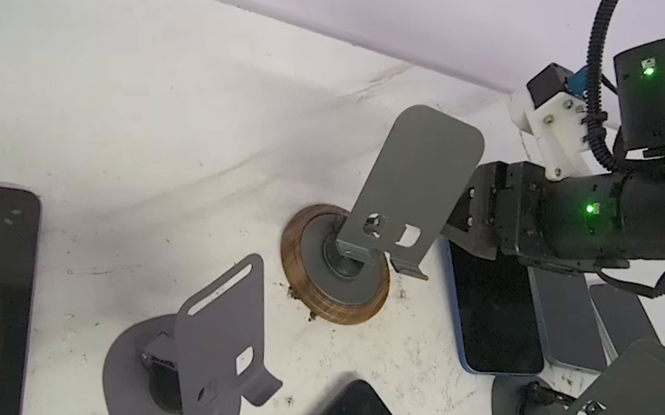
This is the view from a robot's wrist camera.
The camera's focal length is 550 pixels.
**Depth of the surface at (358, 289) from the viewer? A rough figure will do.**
16 inches

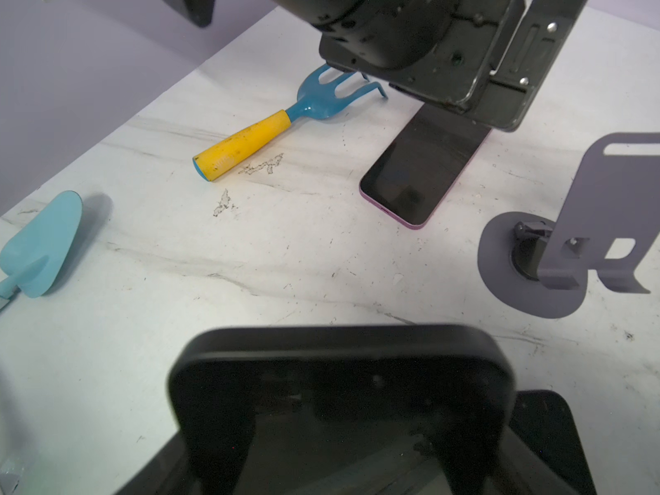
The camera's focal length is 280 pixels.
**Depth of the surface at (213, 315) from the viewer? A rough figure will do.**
9 inches

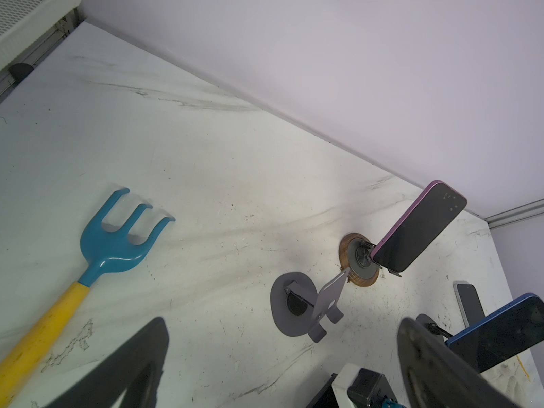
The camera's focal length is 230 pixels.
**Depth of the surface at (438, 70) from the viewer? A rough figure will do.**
15 inches

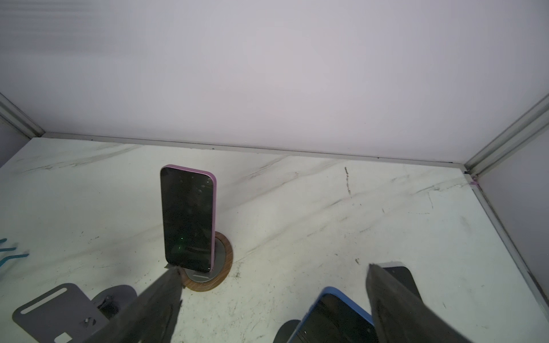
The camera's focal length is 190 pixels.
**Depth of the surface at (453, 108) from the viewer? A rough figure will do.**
15 inches

